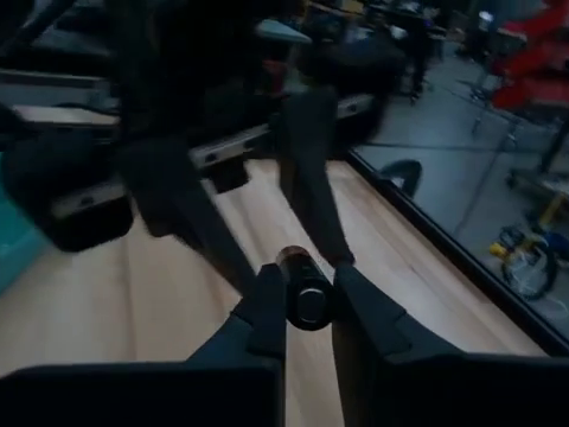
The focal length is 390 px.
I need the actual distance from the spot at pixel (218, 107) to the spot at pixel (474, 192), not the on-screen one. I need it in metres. Around 3.115 m.
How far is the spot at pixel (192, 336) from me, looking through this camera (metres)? 0.319 m.
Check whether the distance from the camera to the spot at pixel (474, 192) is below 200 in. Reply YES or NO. YES
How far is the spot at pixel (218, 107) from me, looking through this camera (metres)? About 0.181 m from the camera.
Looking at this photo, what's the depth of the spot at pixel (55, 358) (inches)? That's 10.8 in.
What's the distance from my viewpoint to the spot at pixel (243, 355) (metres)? Depth: 0.059 m.
